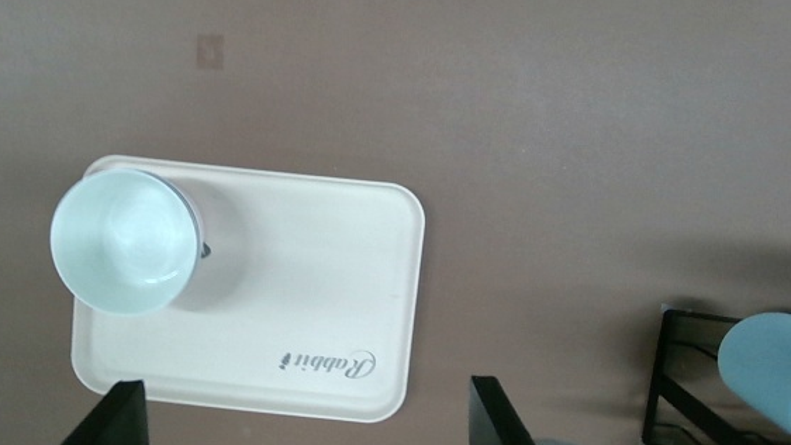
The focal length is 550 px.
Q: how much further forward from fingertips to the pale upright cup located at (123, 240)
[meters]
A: 0.311 meters
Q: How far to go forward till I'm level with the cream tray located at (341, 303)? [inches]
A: 12.7 inches
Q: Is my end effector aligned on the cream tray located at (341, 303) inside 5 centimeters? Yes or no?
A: No
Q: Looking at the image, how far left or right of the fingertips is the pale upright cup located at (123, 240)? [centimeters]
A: Left by 18.4 centimeters
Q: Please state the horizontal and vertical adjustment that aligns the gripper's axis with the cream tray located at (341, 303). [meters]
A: Right by 0.006 meters, then down by 0.076 meters
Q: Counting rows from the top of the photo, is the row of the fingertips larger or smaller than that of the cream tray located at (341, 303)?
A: Larger
